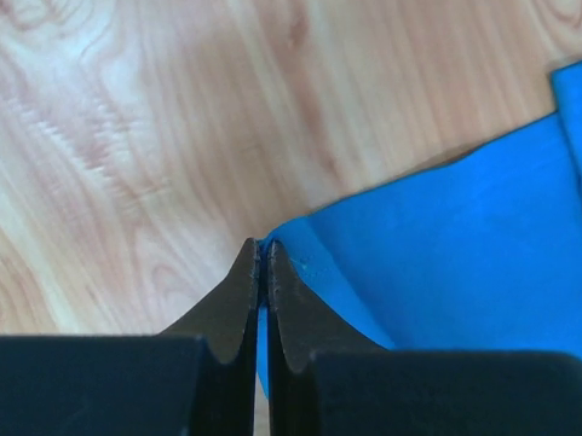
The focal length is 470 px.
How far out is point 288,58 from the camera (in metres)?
0.184

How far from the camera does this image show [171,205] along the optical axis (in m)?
0.191

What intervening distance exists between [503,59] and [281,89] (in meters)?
0.098

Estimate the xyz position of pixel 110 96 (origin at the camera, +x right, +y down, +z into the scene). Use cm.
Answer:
(-6.9, -4.7, 17.5)

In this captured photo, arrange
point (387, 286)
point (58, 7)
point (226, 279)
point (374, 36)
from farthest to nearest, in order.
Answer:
1. point (387, 286)
2. point (374, 36)
3. point (58, 7)
4. point (226, 279)

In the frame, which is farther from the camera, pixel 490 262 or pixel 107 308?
pixel 490 262

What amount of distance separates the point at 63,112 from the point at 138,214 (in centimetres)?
4.8

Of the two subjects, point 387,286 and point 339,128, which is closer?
point 339,128

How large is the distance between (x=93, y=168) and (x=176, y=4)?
71 millimetres

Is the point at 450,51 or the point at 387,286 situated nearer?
the point at 450,51

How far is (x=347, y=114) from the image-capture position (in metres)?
0.195

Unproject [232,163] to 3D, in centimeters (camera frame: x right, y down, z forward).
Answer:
(-2.4, -2.2, 19.1)

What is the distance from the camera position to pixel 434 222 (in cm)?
21.5

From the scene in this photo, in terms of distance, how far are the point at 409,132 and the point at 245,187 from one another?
74mm

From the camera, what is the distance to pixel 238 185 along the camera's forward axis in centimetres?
19.4

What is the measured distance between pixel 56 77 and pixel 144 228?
0.220 ft

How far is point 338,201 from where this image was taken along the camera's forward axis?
205 mm

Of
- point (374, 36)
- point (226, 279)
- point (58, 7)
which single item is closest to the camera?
point (226, 279)

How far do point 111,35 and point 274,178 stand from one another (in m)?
0.083

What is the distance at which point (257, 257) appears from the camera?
0.426 feet

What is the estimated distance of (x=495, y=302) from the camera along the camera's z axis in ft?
0.764

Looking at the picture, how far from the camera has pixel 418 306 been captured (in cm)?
22.5

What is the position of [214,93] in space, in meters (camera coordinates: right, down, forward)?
(-0.030, -0.049, 0.182)
